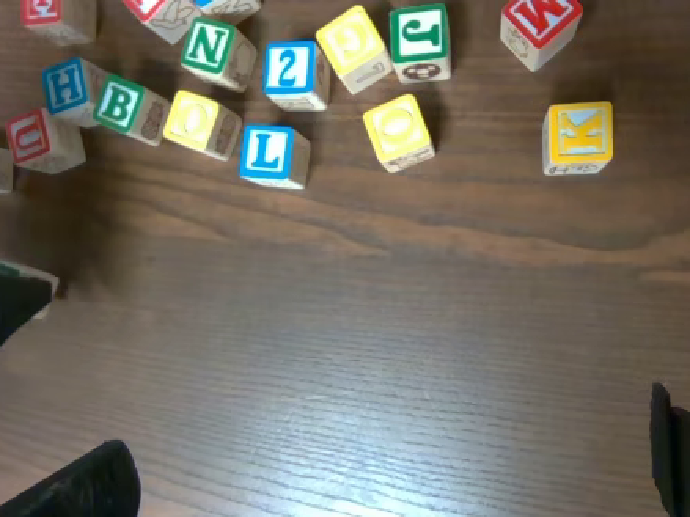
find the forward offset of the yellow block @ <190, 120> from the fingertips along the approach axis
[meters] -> 0.236
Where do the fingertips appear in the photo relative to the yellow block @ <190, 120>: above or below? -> below
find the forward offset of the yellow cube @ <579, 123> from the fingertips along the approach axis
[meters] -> 0.190
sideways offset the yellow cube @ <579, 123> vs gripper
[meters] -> 0.099 to the right
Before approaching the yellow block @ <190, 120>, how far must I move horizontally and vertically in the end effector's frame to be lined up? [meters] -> 0.110 to the left and 0.033 up
